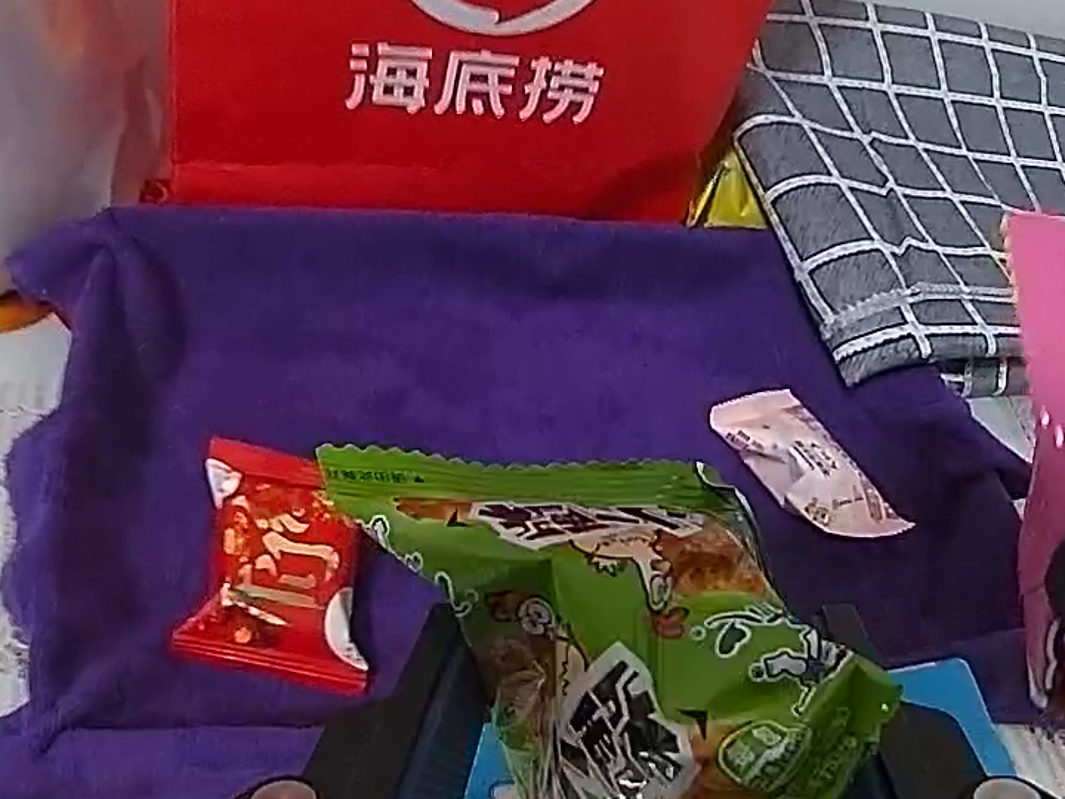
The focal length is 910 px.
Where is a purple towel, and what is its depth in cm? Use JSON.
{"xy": [437, 348], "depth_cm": 34.1}
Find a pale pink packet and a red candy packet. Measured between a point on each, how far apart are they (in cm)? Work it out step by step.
Pale pink packet: at (806, 466), depth ≈ 33.1 cm
Red candy packet: at (274, 570), depth ≈ 23.7 cm
Gap across the image ≈ 16.5 cm
Depth gap = 33.1 − 23.7 = 9.4 cm
Total distance = √(gap across the image² + depth gap²) = √(16.5² + 9.4²) = 19.0 cm
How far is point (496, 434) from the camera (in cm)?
32.4
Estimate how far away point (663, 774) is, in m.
0.084
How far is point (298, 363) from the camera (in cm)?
31.6
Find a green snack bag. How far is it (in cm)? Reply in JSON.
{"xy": [629, 673], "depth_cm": 9.1}
